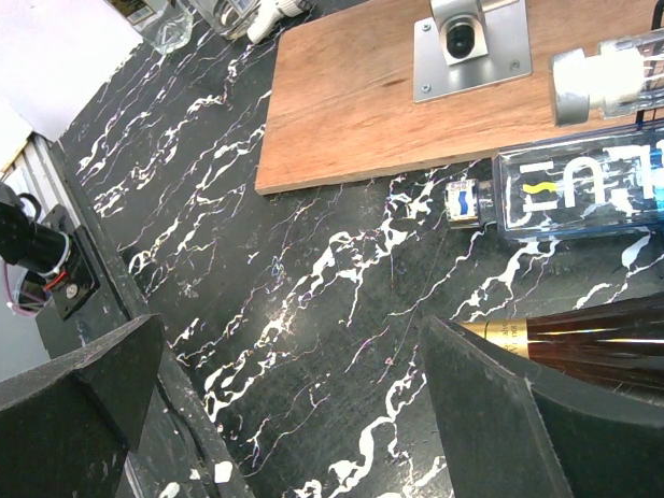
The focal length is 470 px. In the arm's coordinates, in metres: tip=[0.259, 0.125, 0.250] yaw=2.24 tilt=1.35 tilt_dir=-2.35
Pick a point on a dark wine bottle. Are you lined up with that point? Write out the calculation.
Dark wine bottle: at (639, 343)
Spot straight below the gripper: (447, 412)
Offset right in the image ~ 0.120 m
Offset up in the image ~ 0.019 m
Image right, in the arm's axes = (cos(yaw), sin(yaw)) = (cos(2.24), sin(2.24)) = (-0.620, 0.784)
Image up, in the arm's axes = (-sin(yaw), cos(yaw)) = (-0.784, -0.620)
Move = offset right * image right + offset up * image up = 0.120 * (-0.620, 0.784) + 0.019 * (-0.784, -0.620) = (-0.089, 0.082) m
New position = tip + move = (0.259, 0.125) + (-0.089, 0.082) = (0.170, 0.207) m
Distance to move = sqrt((-0.089)**2 + 0.082**2) = 0.121 m
Lined up (within 0.02 m)? 0.121 >= 0.02, so no
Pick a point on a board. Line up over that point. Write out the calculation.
Board: at (348, 131)
Spot straight below the gripper: (447, 412)
Offset right in the image ~ -0.051 m
Offset up in the image ~ 0.269 m
Image right, in the arm's axes = (cos(yaw), sin(yaw)) = (cos(2.24), sin(2.24)) = (-0.620, 0.784)
Image up, in the arm's axes = (-sin(yaw), cos(yaw)) = (-0.784, -0.620)
Move = offset right * image right + offset up * image up = -0.051 * (-0.620, 0.784) + 0.269 * (-0.784, -0.620) = (-0.179, -0.207) m
New position = tip + move = (0.259, 0.125) + (-0.179, -0.207) = (0.080, -0.082) m
Distance to move = sqrt((-0.179)**2 + (-0.207)**2) = 0.274 m
Lined up already (within 0.02 m)? 0.274 >= 0.02, so no
